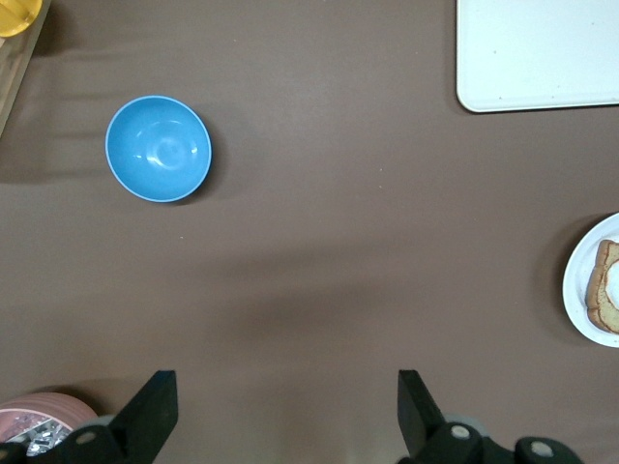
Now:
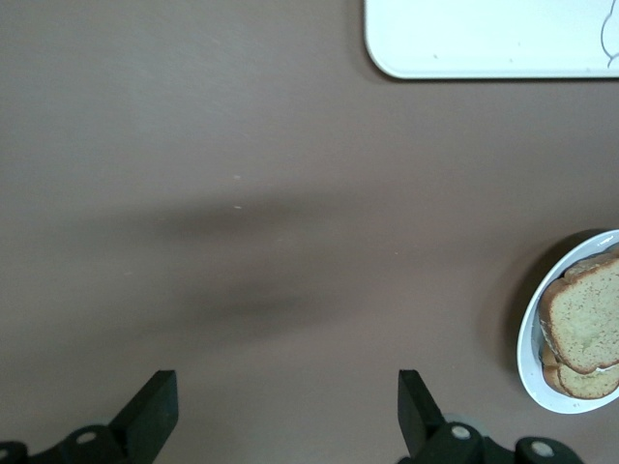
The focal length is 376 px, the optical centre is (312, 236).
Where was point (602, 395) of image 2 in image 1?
out of view
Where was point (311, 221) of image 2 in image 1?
[421, 195]
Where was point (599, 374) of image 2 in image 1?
out of view
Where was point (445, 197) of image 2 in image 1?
[508, 183]
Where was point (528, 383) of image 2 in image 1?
[573, 316]
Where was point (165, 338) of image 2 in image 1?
[335, 259]
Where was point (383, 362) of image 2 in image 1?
[464, 290]
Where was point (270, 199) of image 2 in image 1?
[397, 182]
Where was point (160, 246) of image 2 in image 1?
[337, 205]
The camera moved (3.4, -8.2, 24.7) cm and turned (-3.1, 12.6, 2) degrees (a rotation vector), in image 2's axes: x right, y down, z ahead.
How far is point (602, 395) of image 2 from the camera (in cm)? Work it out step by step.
Same point in image 1: out of view, so can't triangulate
Depth ~ 42.6 cm
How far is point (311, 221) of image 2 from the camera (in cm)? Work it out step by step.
Same point in image 1: (421, 195)
Lens distortion: small
Corrected for the turn = (421, 195) rotated by (3.1, -12.6, -2) degrees = (334, 174)
Shift in y = 174 - 221 = -47 px
Pixels from centre = 174 - 236 = -62 px
Depth = (focal length * move down - pixels from centre * move ahead) / shift = (376 * (-8.2) - (-62) * 24.7) / (-47) = (-3083.2 - (-1531.4)) / (-47) = -1551.8 / (-47) = 33.0 cm
